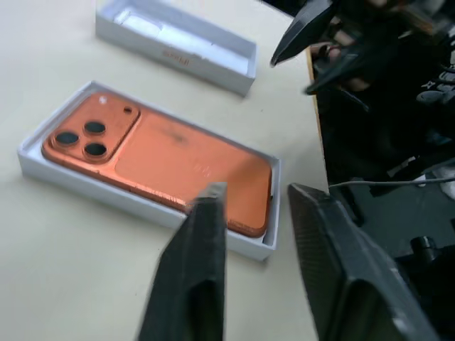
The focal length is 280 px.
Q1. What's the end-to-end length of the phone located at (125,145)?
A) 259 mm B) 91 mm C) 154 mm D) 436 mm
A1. C

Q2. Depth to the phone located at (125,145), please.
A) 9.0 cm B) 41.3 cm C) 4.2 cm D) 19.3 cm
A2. D

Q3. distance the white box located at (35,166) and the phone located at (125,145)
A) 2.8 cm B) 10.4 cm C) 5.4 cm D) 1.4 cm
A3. C

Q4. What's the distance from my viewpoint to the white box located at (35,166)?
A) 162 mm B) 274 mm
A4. A

